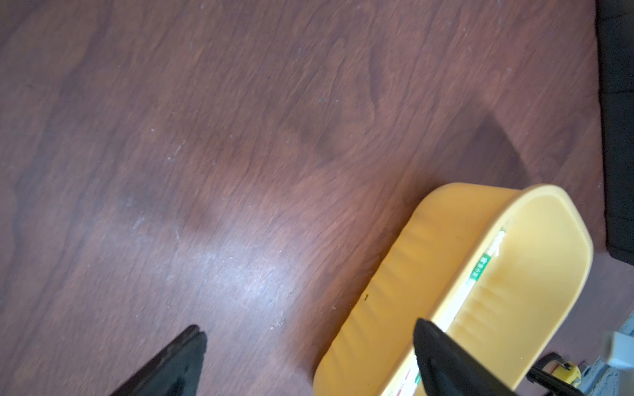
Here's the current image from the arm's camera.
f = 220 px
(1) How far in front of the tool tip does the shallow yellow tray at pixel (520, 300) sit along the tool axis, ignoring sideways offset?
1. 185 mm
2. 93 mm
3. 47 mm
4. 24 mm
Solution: 2
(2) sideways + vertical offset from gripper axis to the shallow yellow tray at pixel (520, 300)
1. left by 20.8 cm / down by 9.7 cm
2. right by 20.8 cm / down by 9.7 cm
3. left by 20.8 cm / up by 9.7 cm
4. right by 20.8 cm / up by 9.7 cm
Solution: 2
